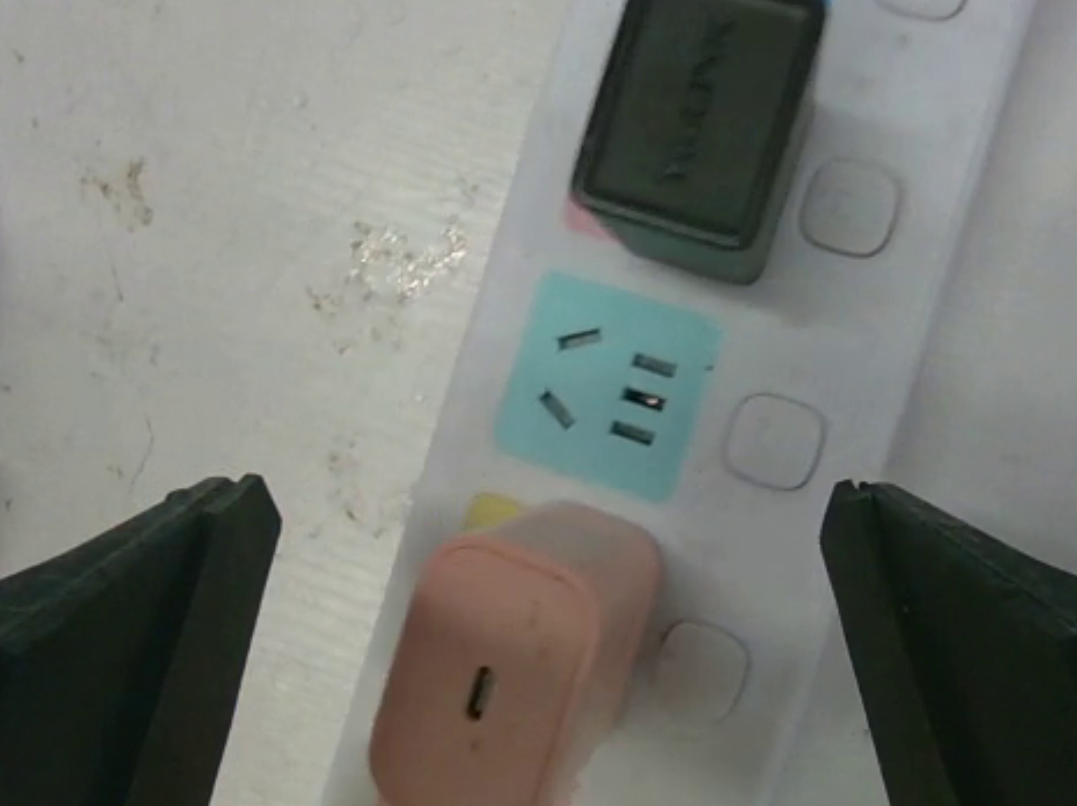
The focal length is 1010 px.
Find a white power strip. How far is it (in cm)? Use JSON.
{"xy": [786, 355], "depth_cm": 17.4}
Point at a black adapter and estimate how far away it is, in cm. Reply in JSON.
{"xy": [691, 140], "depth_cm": 12.9}
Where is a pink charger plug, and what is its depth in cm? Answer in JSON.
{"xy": [533, 591], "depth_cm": 13.6}
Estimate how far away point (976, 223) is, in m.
0.196
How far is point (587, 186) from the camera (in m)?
0.132
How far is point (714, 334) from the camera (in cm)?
17.5
